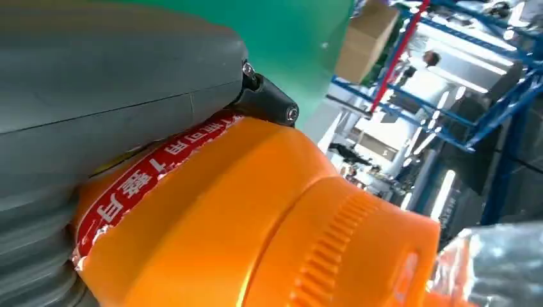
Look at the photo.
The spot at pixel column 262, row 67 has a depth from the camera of 55 cm.
